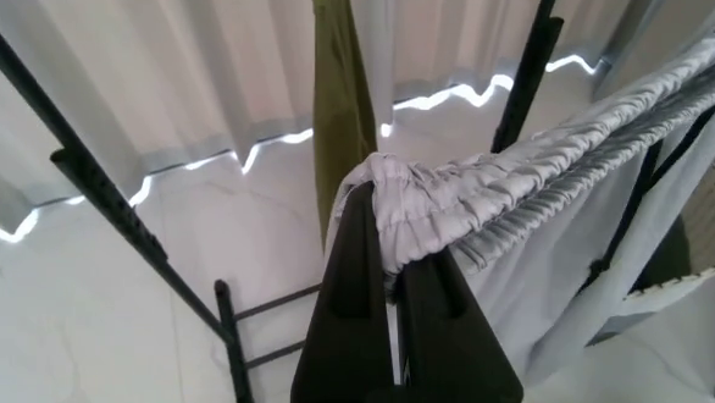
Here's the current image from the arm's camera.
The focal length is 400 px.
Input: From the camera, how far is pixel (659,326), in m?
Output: 1.06 m
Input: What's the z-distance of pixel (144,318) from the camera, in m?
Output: 1.11 m
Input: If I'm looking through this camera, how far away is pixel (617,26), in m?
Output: 1.64 m
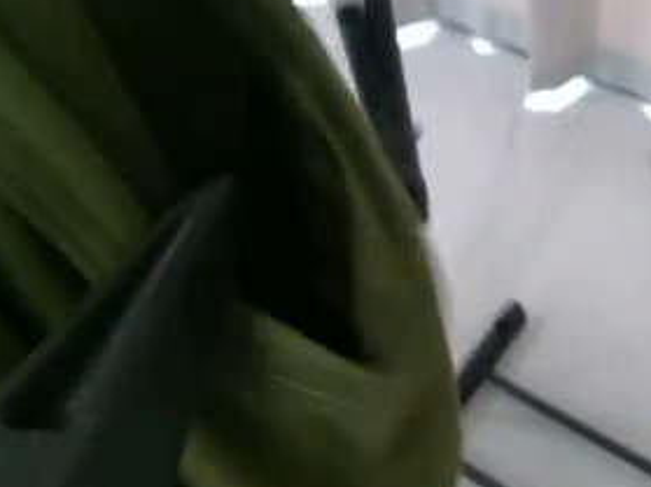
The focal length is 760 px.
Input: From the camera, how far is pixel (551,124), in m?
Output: 1.45 m
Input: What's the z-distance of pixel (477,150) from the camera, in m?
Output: 1.45 m
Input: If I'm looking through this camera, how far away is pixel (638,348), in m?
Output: 1.14 m
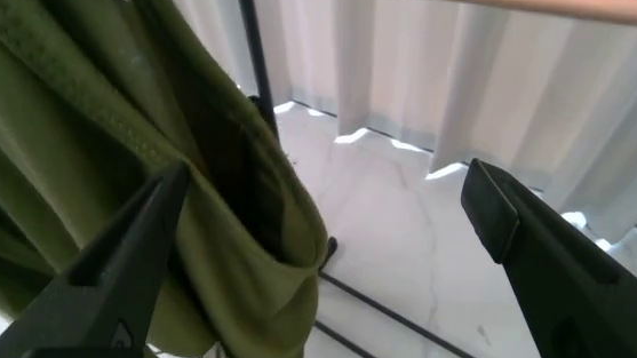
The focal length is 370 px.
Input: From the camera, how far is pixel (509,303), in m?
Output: 1.10 m
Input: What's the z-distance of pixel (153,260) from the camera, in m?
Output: 0.13 m
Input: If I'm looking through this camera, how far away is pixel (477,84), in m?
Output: 1.16 m
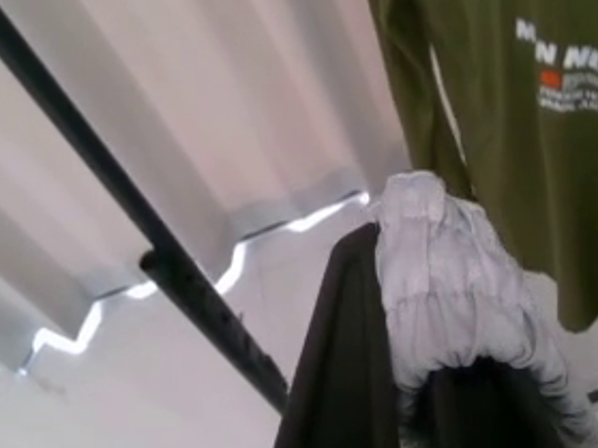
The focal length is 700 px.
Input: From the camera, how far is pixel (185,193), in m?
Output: 1.49 m
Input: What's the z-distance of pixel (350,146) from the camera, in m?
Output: 1.44 m
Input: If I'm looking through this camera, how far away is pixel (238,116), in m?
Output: 1.41 m
